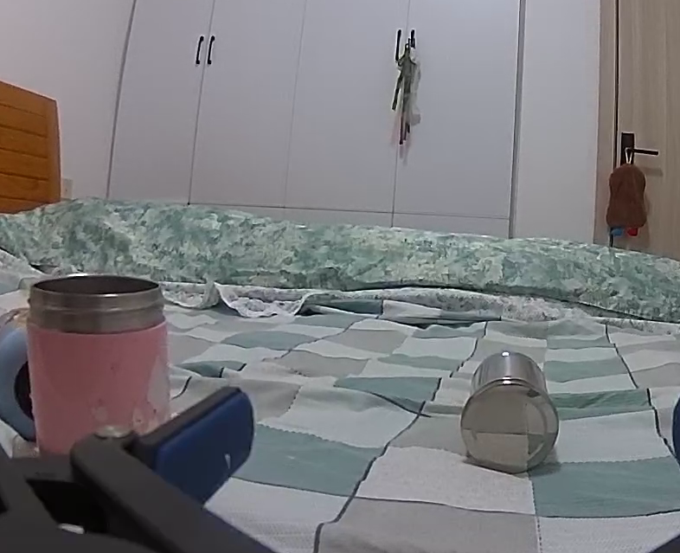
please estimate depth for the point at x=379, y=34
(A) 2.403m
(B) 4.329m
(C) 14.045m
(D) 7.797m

A

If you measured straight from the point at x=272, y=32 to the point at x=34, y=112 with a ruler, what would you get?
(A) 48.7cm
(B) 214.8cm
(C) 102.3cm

C

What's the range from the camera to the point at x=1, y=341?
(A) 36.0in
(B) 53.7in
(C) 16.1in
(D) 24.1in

C

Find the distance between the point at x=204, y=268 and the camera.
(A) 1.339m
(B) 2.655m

A

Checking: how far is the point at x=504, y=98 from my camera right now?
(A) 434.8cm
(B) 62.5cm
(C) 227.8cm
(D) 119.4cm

C

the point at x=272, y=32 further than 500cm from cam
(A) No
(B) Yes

A

